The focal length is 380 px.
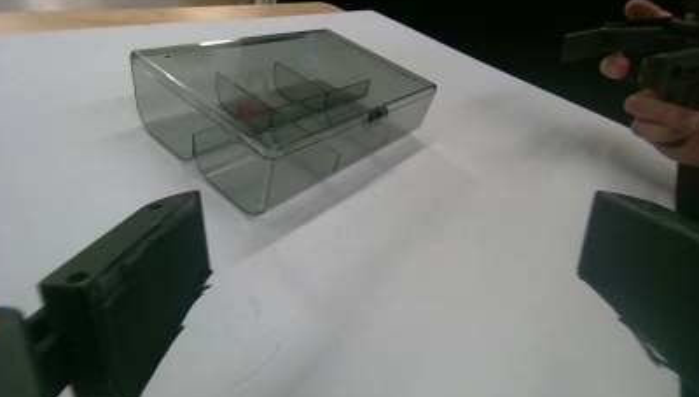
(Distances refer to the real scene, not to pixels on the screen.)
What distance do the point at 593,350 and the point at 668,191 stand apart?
27.6 cm

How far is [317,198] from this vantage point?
0.24 m

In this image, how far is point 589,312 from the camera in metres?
0.22

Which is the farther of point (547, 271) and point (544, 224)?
point (544, 224)

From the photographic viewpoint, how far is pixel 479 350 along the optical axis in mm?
184

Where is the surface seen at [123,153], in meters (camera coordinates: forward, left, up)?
(0.229, 0.137, 0.027)

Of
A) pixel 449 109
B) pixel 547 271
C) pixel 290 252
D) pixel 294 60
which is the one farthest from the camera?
pixel 449 109

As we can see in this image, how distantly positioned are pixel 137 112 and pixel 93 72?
0.217 ft

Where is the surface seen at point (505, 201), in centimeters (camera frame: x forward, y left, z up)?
(29.1, -12.1, -0.3)

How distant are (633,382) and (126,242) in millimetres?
240

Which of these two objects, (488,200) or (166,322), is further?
(488,200)

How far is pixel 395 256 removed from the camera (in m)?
0.22

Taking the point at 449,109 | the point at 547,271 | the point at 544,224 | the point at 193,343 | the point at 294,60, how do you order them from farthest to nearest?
the point at 449,109 → the point at 294,60 → the point at 544,224 → the point at 547,271 → the point at 193,343

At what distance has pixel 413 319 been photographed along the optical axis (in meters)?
0.19

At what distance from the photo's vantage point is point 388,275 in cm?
20.7

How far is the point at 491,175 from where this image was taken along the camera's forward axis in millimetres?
317

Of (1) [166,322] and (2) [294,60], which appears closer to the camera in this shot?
(1) [166,322]

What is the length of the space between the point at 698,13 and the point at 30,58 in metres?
0.53

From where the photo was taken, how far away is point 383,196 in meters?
0.26

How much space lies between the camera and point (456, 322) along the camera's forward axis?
0.635ft

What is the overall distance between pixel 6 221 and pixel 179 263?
15.9 cm

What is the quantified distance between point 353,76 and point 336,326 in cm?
24.2

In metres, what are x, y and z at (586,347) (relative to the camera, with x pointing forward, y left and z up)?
(0.201, -0.127, -0.080)
